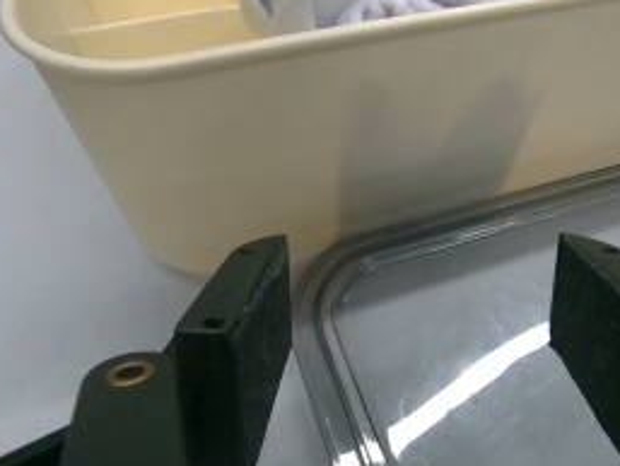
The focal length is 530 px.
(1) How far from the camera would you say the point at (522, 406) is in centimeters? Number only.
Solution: 13.1
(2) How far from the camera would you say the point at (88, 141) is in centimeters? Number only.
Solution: 11.8
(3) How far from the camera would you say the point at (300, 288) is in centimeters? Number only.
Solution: 15.4
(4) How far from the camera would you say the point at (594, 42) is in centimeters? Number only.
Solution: 12.6
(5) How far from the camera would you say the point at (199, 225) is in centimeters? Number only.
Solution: 13.9
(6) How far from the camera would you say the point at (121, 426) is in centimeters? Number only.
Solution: 5.7
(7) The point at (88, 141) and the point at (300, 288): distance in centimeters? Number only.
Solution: 6.8
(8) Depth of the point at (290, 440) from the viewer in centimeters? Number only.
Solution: 12.9
